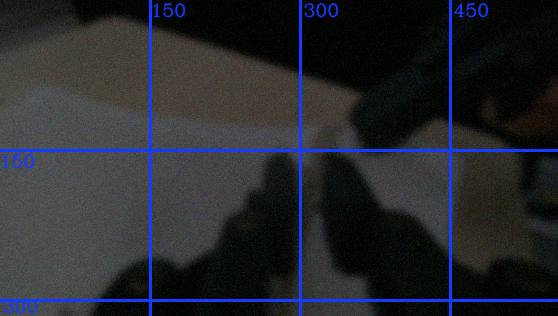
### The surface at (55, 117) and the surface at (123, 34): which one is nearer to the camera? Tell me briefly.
The surface at (55, 117), by the look of it.

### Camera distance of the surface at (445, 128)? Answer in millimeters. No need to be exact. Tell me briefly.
Around 322 mm.

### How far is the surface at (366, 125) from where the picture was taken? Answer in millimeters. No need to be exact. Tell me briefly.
I'd estimate 130 mm.

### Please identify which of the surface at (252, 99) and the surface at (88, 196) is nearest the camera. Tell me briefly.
The surface at (88, 196) is in front.

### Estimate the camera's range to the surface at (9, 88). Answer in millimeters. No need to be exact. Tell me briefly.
Estimated at 307 mm.

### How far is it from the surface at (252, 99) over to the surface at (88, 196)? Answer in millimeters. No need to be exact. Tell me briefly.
They're about 190 mm apart.

